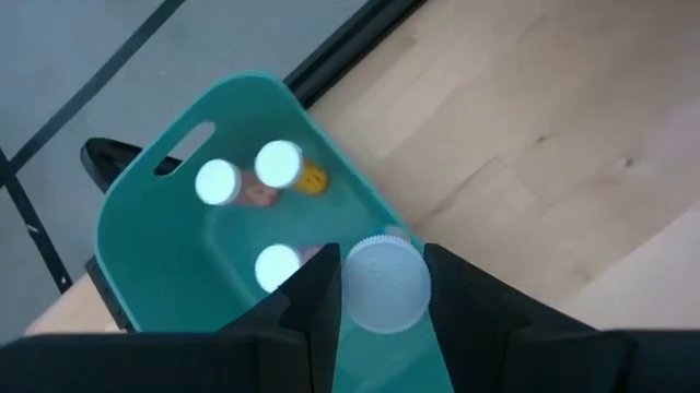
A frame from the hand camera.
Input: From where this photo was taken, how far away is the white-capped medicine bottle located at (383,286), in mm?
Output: 97
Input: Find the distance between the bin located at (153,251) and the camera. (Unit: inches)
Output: 8.8
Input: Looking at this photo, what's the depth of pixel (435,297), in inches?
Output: 3.7
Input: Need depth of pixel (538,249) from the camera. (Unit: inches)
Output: 8.5
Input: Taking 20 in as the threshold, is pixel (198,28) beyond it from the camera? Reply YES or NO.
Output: YES
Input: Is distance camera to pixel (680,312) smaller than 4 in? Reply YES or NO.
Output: NO
